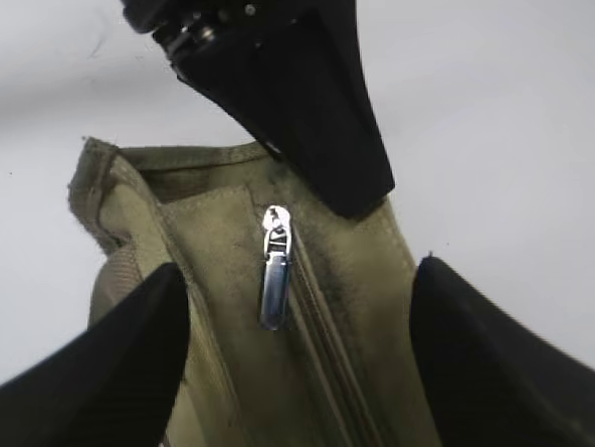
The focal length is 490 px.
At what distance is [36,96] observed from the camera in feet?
1.27

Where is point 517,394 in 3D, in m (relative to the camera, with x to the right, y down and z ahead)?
(0.030, 0.023, 0.069)

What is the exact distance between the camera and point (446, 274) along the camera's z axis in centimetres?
10.8

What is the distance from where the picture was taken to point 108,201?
0.18m

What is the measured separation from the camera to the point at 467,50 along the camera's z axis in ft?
1.45

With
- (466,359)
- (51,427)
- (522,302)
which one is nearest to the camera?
(51,427)

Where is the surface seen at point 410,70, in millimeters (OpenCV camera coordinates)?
(99, -133, 425)

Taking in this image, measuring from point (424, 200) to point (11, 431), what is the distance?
353 millimetres

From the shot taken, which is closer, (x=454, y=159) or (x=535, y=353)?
(x=535, y=353)

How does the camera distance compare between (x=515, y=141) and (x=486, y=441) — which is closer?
(x=486, y=441)

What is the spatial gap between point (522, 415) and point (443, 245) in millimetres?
319

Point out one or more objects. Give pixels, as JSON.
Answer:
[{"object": "zipper", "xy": [331, 358]}]

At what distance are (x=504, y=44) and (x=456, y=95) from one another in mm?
80

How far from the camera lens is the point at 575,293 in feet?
1.24

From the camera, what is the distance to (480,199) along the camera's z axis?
0.39 metres

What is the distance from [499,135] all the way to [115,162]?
34.5 cm

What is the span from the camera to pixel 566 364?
0.08m

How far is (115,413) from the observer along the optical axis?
79 millimetres
